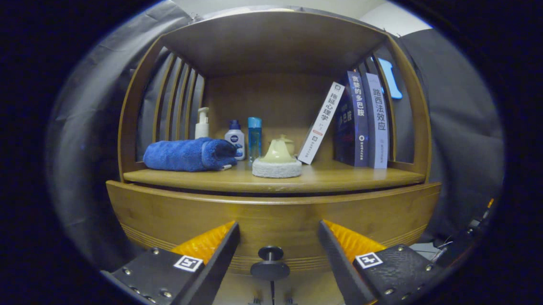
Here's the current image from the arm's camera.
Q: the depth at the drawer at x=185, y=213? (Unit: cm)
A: 14.2 cm.
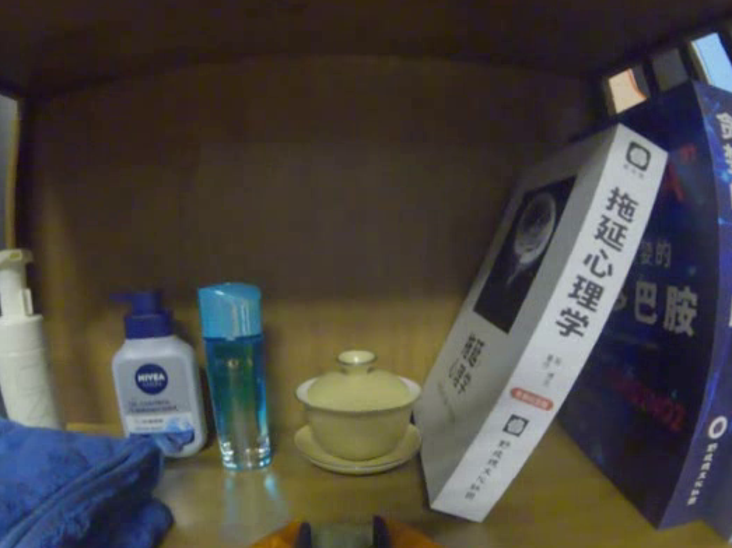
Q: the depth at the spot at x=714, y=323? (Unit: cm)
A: 16.4 cm.
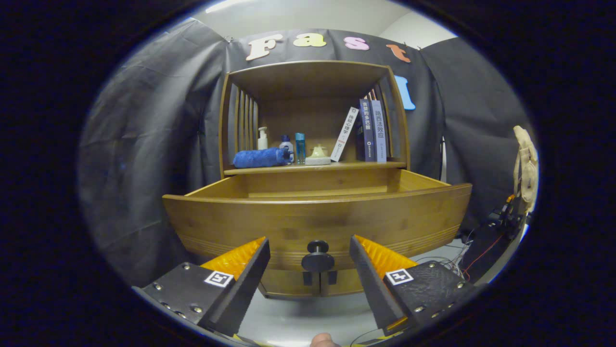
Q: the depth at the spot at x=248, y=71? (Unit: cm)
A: 35.6 cm.
